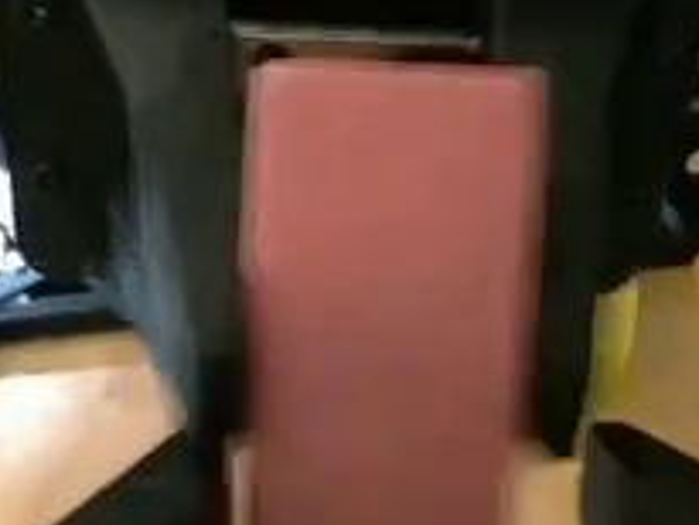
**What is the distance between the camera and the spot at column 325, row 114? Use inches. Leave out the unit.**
3.7

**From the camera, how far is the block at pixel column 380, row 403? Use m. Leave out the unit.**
0.098

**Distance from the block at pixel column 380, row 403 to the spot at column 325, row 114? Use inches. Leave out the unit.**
1.0

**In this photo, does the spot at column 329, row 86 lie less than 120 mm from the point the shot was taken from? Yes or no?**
Yes

